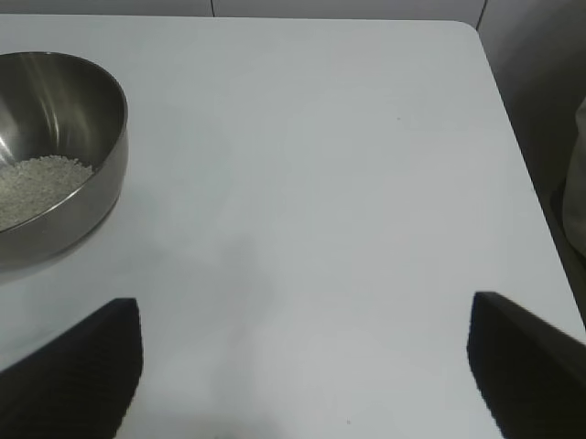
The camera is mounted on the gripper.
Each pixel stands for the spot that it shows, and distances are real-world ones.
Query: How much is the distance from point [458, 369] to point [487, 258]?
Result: 4.2 in
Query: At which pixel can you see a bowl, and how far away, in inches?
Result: [50, 151], 18.3 in
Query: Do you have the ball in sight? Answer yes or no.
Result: No
